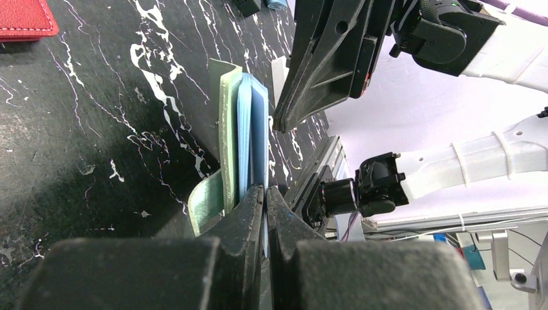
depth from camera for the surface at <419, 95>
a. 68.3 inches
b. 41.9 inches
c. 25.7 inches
c. 25.7 inches
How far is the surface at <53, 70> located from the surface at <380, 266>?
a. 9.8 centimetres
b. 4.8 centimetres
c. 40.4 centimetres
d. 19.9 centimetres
d. 19.9 centimetres
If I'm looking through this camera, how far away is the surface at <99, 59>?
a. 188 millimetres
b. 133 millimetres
a. 188 millimetres
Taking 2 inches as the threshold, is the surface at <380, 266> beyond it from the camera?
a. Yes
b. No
b. No
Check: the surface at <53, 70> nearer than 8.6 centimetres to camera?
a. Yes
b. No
b. No
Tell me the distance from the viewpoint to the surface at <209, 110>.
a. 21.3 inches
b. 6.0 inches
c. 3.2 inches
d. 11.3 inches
d. 11.3 inches
